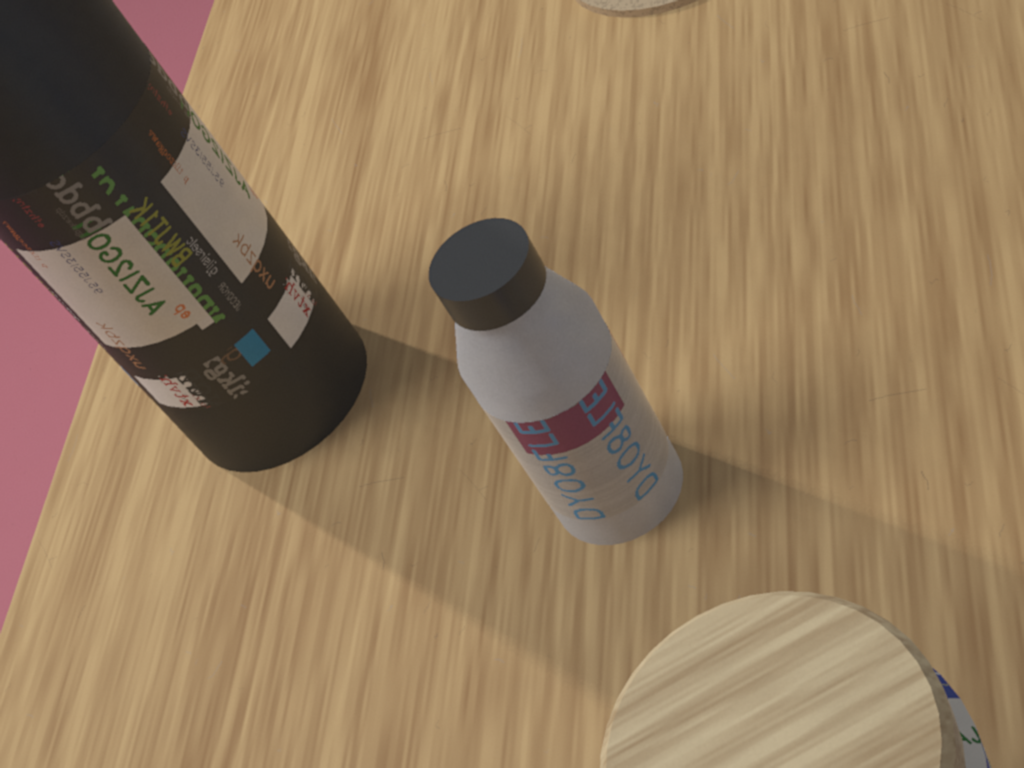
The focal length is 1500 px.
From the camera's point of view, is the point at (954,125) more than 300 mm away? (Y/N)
Y
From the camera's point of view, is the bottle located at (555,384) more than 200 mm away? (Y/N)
Y
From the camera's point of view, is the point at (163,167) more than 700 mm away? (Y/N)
N
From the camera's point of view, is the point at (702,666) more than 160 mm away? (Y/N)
Y
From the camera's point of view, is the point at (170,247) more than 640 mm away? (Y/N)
N
